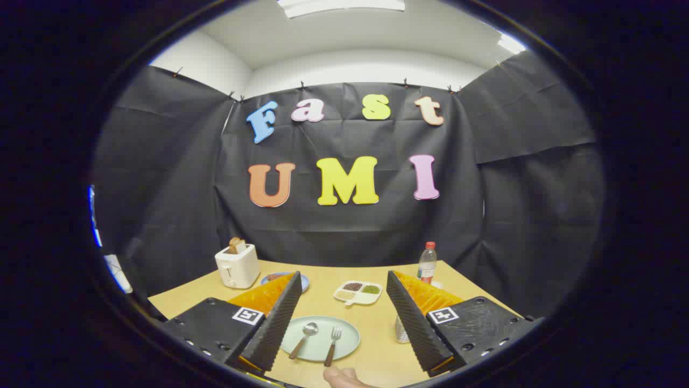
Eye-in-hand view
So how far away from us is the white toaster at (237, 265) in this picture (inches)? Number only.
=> 18.5
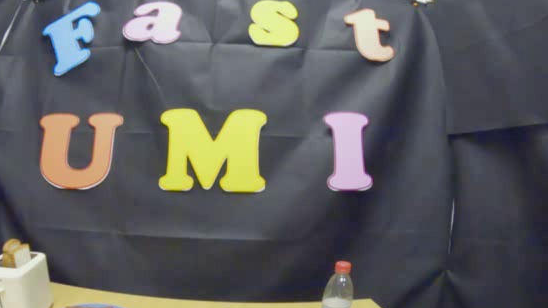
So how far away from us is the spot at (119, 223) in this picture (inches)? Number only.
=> 38.2
